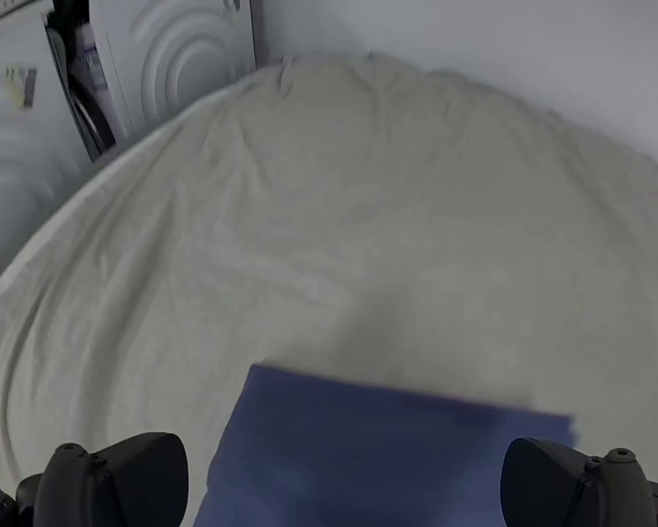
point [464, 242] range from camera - 0.327 m.
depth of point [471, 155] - 0.447 m.
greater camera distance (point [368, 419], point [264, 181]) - Point [264, 181].
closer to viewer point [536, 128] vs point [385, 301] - Point [385, 301].
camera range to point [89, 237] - 0.348 m.
